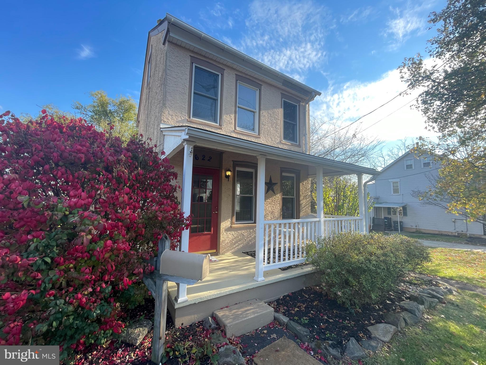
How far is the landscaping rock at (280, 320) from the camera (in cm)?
317.6
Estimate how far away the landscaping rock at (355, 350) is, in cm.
255.7
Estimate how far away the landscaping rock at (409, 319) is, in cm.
333.0
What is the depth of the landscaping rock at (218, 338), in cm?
263.7
